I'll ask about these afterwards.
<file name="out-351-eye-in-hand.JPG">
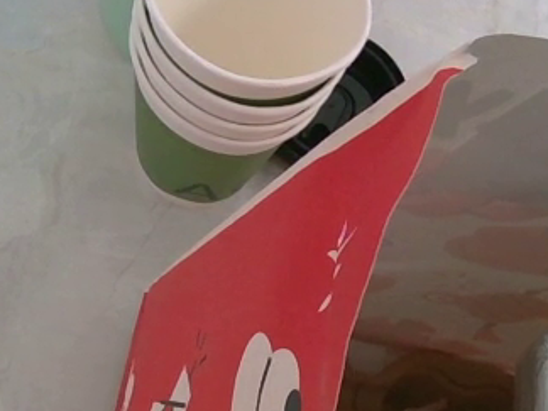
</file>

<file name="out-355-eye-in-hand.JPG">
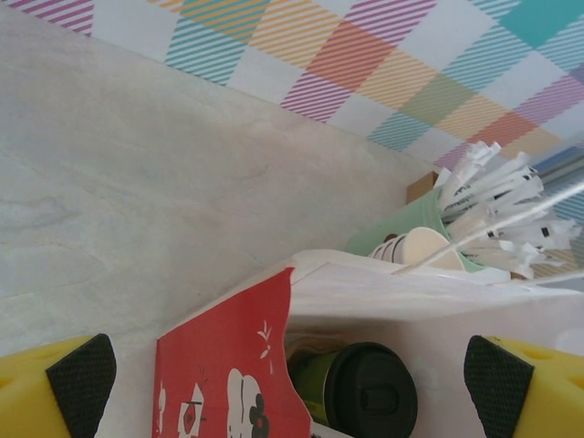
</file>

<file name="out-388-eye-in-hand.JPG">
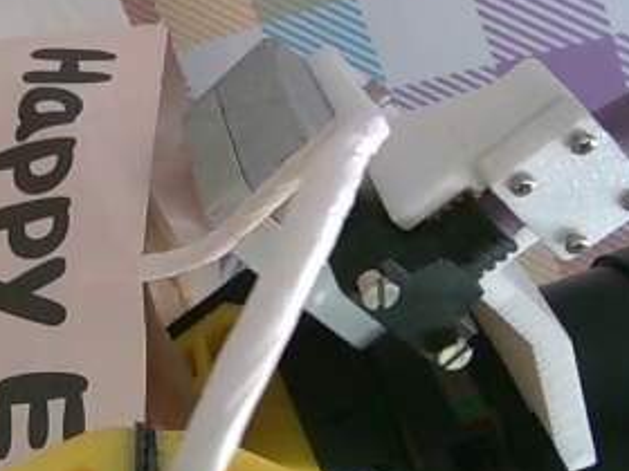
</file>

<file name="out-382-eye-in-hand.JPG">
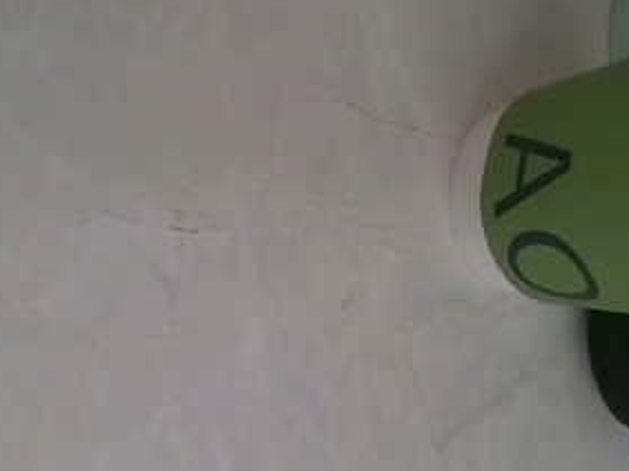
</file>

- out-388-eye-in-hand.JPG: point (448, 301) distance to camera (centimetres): 13.2
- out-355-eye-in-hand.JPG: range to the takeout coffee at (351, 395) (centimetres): 27.0
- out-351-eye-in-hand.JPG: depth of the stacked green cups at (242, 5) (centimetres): 30.7
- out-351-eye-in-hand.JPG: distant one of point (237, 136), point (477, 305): point (237, 136)
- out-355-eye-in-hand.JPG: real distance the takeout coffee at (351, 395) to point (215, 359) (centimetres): 13.1
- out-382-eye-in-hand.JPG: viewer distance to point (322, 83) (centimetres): 25.3
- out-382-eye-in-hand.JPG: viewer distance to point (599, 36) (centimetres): 33.0
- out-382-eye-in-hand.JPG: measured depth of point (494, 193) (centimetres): 26.5
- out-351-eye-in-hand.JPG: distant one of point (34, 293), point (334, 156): point (34, 293)
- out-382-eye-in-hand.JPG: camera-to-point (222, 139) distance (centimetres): 23.1
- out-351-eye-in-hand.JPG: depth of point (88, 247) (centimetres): 35.7
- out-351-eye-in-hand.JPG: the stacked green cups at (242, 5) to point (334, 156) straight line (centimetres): 20.3
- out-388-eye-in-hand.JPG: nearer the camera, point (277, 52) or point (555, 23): point (277, 52)
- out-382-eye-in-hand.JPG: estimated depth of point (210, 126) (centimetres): 22.9
